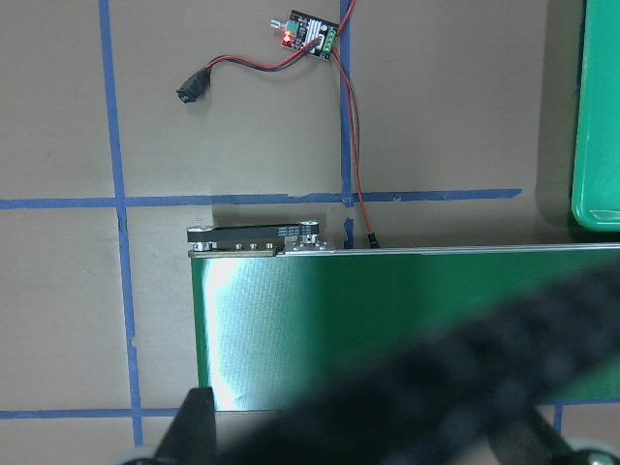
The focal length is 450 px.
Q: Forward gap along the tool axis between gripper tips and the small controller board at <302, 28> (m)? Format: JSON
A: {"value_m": 0.314}
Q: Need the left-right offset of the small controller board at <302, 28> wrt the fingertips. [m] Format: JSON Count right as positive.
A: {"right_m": -0.025}
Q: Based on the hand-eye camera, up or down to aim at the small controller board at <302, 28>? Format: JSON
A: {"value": "up"}
